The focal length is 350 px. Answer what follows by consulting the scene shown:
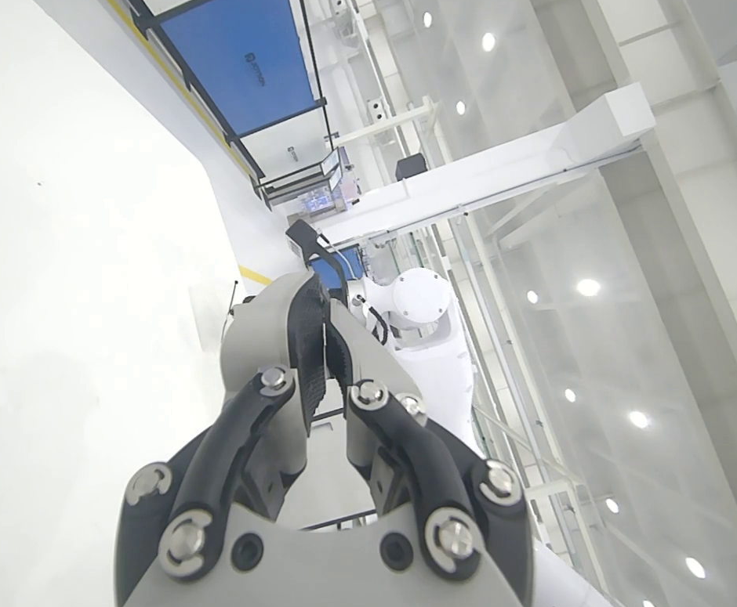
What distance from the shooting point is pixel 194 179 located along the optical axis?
0.570 meters

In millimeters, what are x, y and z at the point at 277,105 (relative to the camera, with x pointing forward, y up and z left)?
(2568, 1568, 725)

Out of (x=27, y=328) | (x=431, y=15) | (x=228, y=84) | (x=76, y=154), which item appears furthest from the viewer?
(x=431, y=15)

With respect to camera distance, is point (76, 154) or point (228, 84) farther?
point (228, 84)

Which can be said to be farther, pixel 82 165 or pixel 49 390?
pixel 82 165

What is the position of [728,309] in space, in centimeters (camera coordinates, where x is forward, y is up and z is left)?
(250.3, -1.4, -215.2)

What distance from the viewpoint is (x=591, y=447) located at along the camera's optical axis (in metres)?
4.325

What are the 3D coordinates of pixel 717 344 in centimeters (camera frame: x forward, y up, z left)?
(284.2, -25.6, -236.4)

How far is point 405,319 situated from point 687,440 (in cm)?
386.5

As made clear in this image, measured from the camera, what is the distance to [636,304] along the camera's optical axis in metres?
3.303

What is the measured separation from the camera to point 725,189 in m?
2.500

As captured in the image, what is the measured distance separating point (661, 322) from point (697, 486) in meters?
1.350

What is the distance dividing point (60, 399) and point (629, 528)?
5296 mm

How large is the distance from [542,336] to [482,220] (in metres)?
1.592

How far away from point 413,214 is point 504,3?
7.460 feet

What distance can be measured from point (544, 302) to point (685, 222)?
1883 millimetres

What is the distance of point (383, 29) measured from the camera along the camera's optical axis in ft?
14.820

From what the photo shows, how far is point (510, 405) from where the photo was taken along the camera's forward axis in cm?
522.3

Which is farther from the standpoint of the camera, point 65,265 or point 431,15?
point 431,15

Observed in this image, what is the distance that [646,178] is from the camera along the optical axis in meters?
2.907

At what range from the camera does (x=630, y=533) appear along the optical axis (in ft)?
13.631

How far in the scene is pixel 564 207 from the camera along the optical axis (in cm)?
368.8

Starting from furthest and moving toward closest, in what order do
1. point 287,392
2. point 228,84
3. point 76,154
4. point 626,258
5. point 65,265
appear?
point 626,258 → point 228,84 → point 76,154 → point 65,265 → point 287,392
